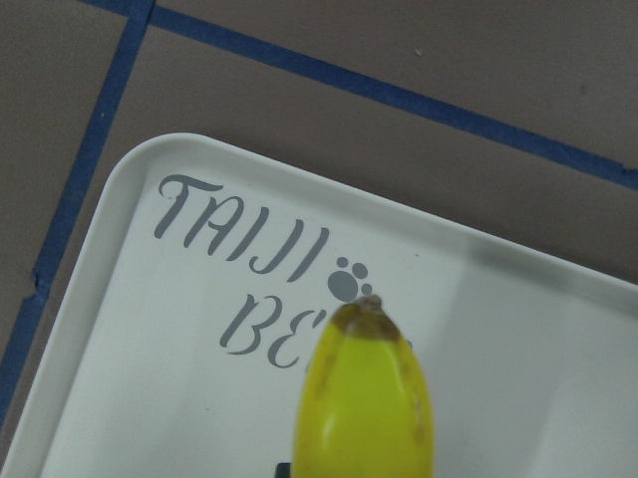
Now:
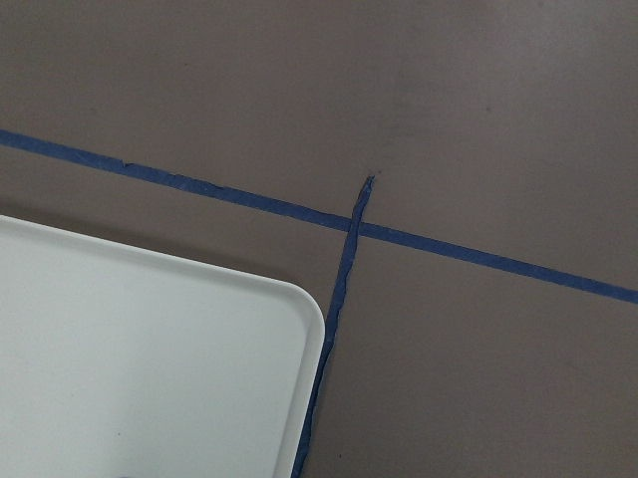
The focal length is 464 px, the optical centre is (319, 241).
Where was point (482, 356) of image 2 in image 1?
out of view
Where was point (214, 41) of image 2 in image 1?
out of view
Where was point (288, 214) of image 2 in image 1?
out of view
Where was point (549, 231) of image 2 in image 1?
out of view
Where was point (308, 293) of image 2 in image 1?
out of view
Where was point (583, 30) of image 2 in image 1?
out of view
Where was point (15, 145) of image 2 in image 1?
[480, 131]
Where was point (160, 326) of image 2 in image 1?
out of view
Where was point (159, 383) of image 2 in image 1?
out of view
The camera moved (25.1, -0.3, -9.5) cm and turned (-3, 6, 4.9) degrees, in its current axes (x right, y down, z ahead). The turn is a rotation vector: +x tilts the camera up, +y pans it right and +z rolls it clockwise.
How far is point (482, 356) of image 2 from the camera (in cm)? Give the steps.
Match in image 1: out of view, so can't triangulate
Depth ≈ 34.9 cm
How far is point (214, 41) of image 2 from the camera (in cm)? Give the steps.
Match in image 1: out of view, so can't triangulate
Depth ≈ 32.7 cm
